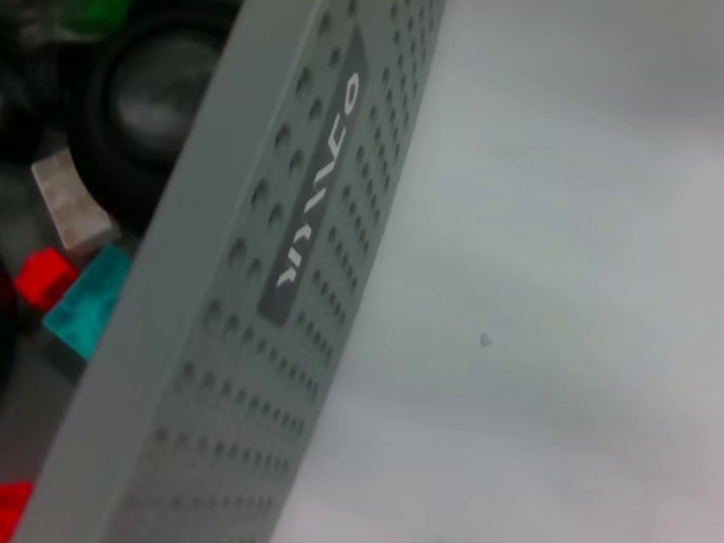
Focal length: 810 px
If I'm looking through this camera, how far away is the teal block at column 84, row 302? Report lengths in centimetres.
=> 24.8
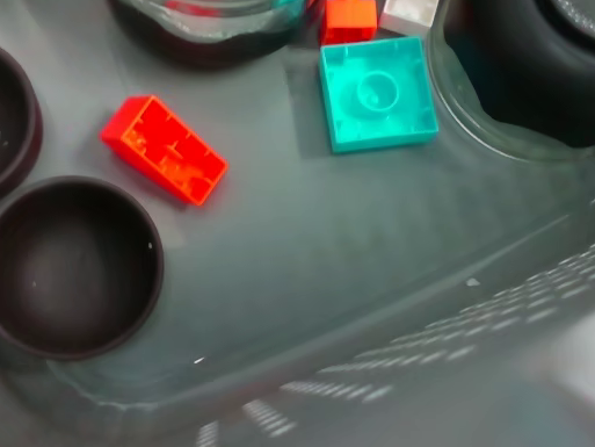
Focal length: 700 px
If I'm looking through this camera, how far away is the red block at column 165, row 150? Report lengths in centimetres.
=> 20.4
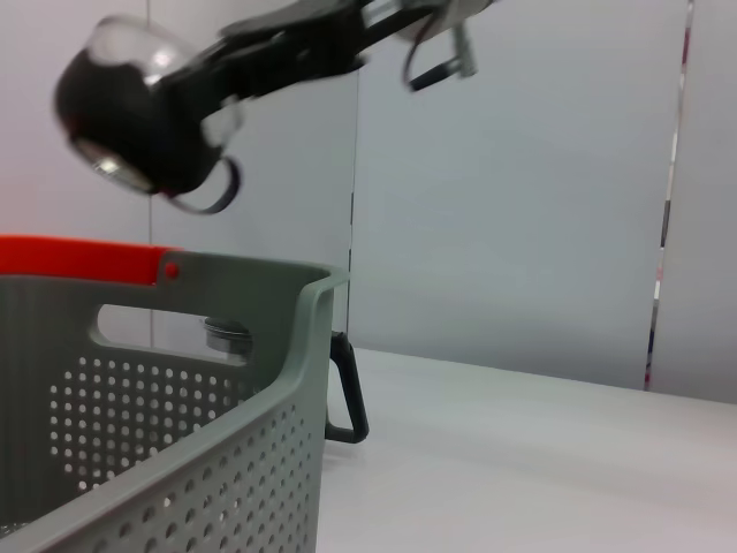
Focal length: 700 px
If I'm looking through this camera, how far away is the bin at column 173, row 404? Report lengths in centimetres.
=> 41.9
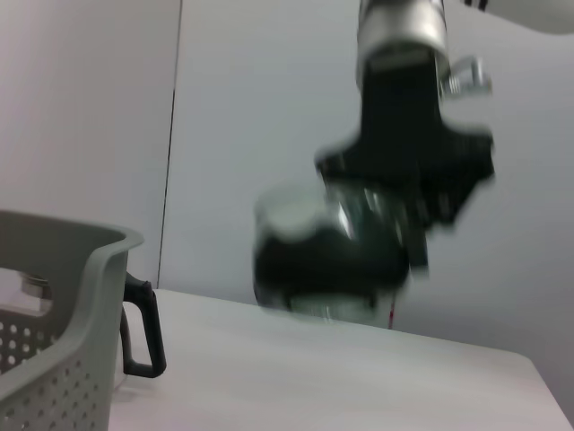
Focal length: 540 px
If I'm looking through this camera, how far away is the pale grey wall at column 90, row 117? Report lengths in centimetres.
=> 67.7
